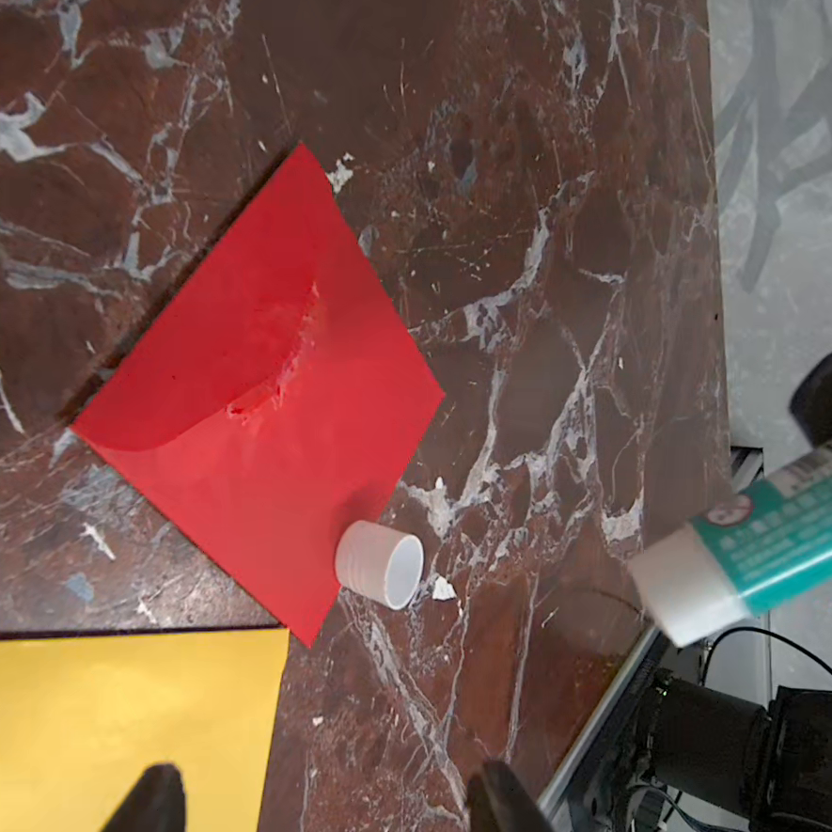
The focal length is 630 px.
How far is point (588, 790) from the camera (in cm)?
36.1
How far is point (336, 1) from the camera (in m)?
0.21
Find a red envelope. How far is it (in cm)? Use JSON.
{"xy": [259, 415], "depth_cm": 19.2}
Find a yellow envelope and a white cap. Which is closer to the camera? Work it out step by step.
Yellow envelope: at (22, 732), depth ≈ 15.2 cm
White cap: at (378, 564), depth ≈ 21.3 cm
Depths: 15.2 < 21.3
Answer: yellow envelope
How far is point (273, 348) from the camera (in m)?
0.19
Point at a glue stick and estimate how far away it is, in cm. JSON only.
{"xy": [805, 525], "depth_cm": 13.0}
